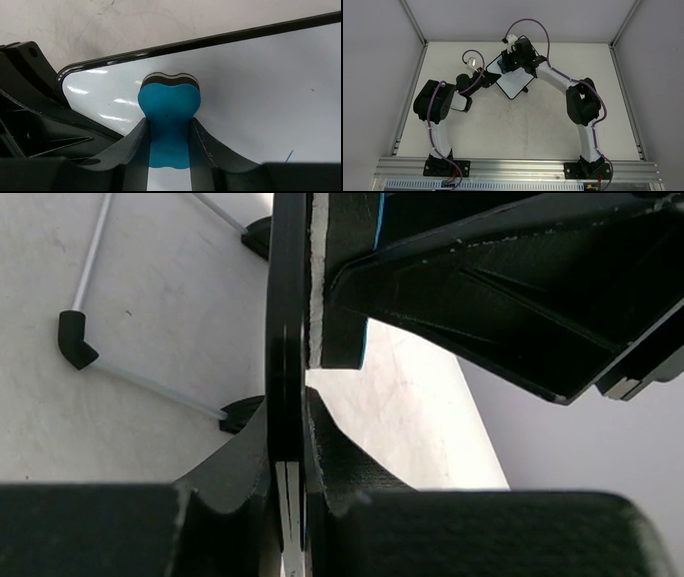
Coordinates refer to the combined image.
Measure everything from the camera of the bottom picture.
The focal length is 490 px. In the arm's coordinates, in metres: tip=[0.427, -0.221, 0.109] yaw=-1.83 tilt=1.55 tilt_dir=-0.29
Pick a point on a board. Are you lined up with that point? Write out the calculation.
Board: at (292, 225)
Where the gripper would land if lowered straight down: (98, 478)
Offset right in the image ~ -0.055 m (as if seen from straight overhead; perspective puts the point's pixel right of the landing spot)
Offset up in the image ~ -0.006 m (as if seen from straight overhead; perspective puts the point's pixel above the landing spot)
Image right, in the arm's axes = (cos(yaw), sin(yaw)) = (cos(-1.83), sin(-1.83)) = (-0.256, -0.967)
Image up, in the arm's axes = (-sin(yaw), cos(yaw)) = (0.967, -0.256)
Move = offset right * image right + offset up * image up = -0.055 * (-0.256, -0.967) + (-0.006) * (0.967, -0.256) = (0.008, 0.055) m
Goal = tip + move = (0.427, -0.221) + (0.008, 0.055) = (0.435, -0.166) m
Distance to move = sqrt(0.008**2 + 0.055**2) = 0.056 m
Lined up (within 0.02 m)? 0.056 >= 0.02, so no
